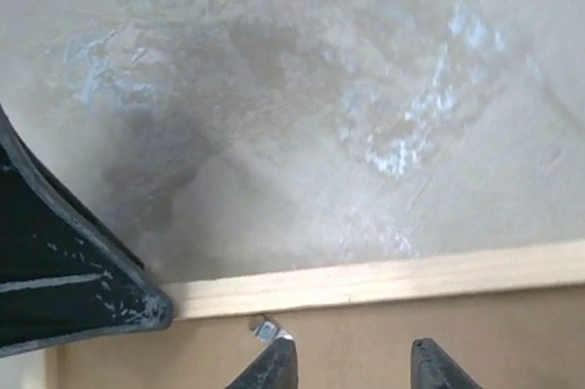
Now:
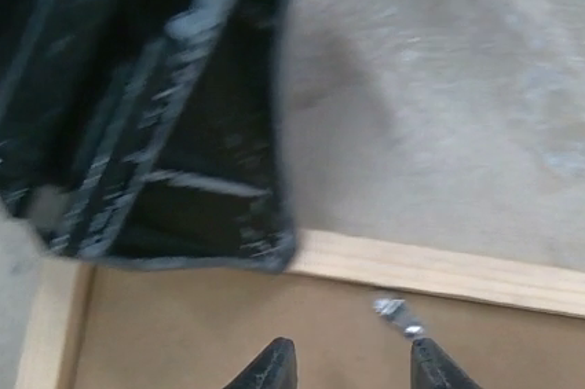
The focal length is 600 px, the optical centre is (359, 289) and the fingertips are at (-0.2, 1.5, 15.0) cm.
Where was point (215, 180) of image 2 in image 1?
[42, 280]
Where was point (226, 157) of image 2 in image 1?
[53, 258]
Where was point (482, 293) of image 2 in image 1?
[322, 299]
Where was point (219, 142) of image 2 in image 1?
[41, 249]
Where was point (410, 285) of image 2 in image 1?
[268, 308]
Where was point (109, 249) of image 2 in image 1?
out of view
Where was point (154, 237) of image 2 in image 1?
[21, 324]
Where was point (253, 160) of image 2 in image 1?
[79, 254]
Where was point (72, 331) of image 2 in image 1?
out of view
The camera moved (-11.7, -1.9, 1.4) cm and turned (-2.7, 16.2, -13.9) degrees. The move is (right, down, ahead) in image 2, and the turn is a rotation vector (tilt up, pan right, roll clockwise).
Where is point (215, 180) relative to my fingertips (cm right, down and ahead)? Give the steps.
Match in image 1: (42, 280)
Lens distortion: small
Without the rotation = (42, 280) rotated by (2.7, -16.2, 13.9) degrees = (-203, 129)
Parallax in x = -203 - 215 = -418 px
Pixels from centre = -203 - 359 = -562 px
Depth = (focal length × move right - pixels from centre × move ahead) / parallax = (600 × (-11.7) - (-562) × 1.4) / (-418) = (-7020 - (-786.8)) / (-418) = -6233.2 / (-418) = 14.9 cm
Right of the camera = (x - centre x) × depth / focal length = (215 - 359) × 14.9 / 600 = -3.6 cm
Down from the camera = (y - centre y) × depth / focal length = (180 - 289) × 14.9 / 600 = -2.7 cm
Offset = (right, down, depth) - fingertips = (-3.6, -2.7, 14.9) - (-0.2, 1.5, 15.0) = (-3.4, -4.2, -0.1) cm
Would the fingertips close on that exact spot? no
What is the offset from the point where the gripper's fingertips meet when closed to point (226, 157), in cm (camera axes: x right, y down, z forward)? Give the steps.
Match in image 1: (53, 258)
Lens distortion: small
Without the rotation = (53, 258) rotated by (2.7, -16.2, 13.9) degrees = (-181, 107)
Parallax in x = -181 - 226 = -407 px
Pixels from centre = -181 - 359 = -540 px
Depth = (focal length × move right - pixels from centre × move ahead) / parallax = (600 × (-11.7) - (-540) × 1.4) / (-407) = (-7020 - (-756)) / (-407) = -6264 / (-407) = 15.4 cm
Right of the camera = (x - centre x) × depth / focal length = (226 - 359) × 15.4 / 600 = -3.4 cm
Down from the camera = (y - centre y) × depth / focal length = (157 - 289) × 15.4 / 600 = -3.4 cm
Offset = (right, down, depth) - fingertips = (-3.4, -3.4, 15.4) - (-0.2, 1.5, 15.0) = (-3.2, -4.9, 0.4) cm
Would the fingertips close on that exact spot? no
